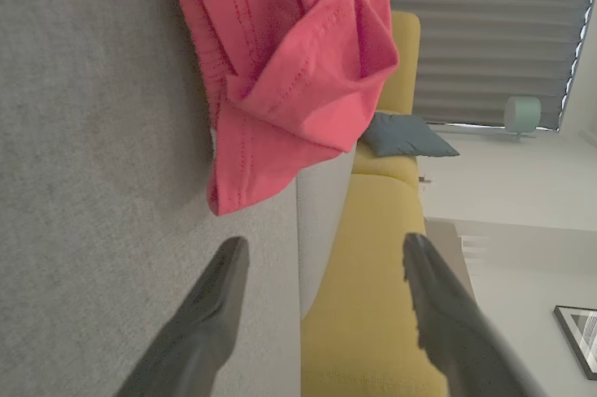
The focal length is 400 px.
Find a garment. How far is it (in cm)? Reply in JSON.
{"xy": [292, 50], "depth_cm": 15.3}
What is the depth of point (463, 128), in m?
3.70
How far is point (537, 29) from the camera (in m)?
3.33
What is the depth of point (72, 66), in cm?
12.8
